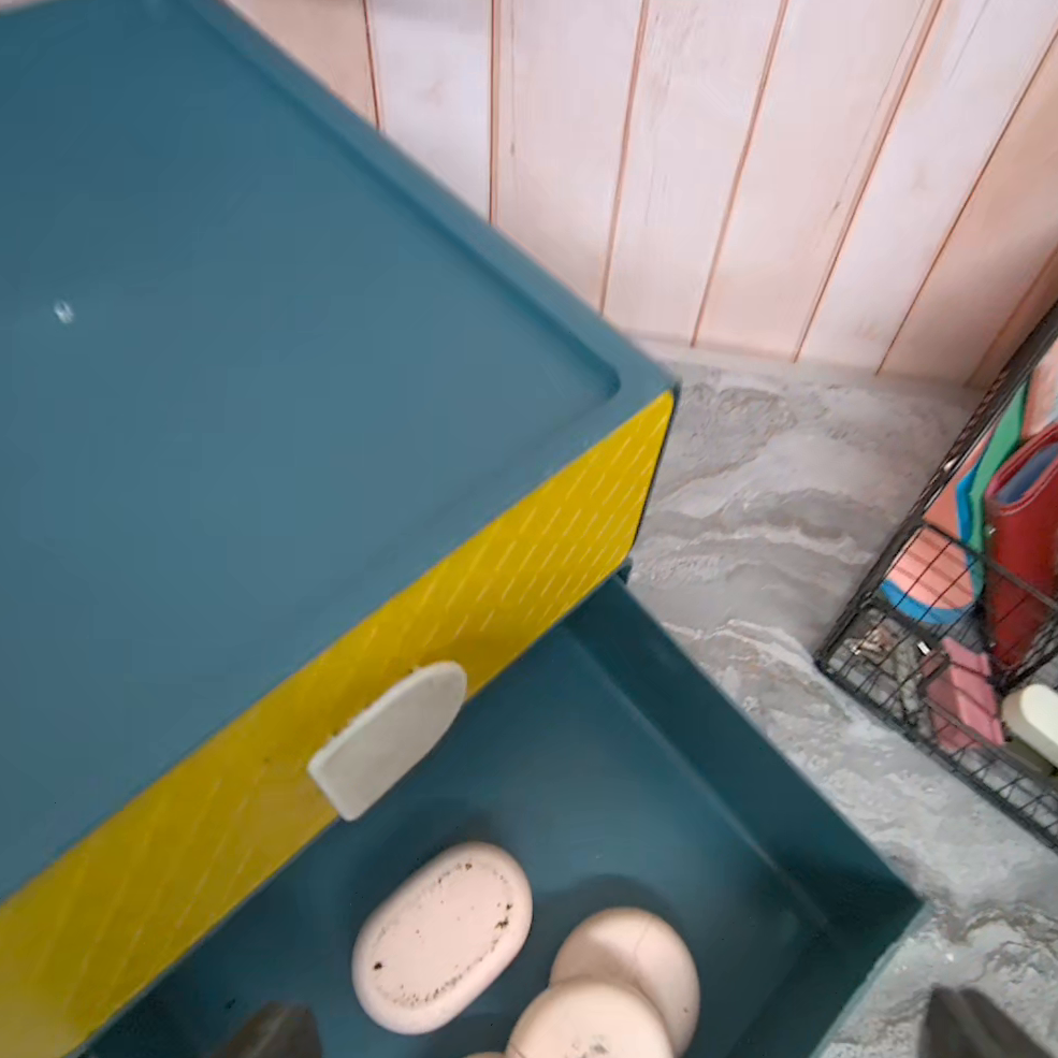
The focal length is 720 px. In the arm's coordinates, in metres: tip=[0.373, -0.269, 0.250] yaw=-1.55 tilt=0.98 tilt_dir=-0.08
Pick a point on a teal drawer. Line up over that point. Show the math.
Teal drawer: at (599, 764)
Where the gripper would land: (552, 1031)
Error right in the image ≈ 0.016 m
Error up in the image ≈ 0.082 m
Image right, in the arm's axes = (cos(yaw), sin(yaw)) = (cos(-1.55), sin(-1.55)) = (0.021, -1.000)
Image up, in the arm's axes = (-sin(yaw), cos(yaw)) = (1.000, 0.021)
Move = error right · image right + error up · image up = 0.016 · (0.021, -1.000) + 0.082 · (1.000, 0.021) = (0.082, -0.014) m
Target = tip + move = (0.373, -0.269) + (0.082, -0.014) = (0.455, -0.283) m
Distance to move = √(0.082² + (-0.014)²) = 0.083 m
Lined up to begin with (within 0.02 m)? 0.083 ≥ 0.02, so no
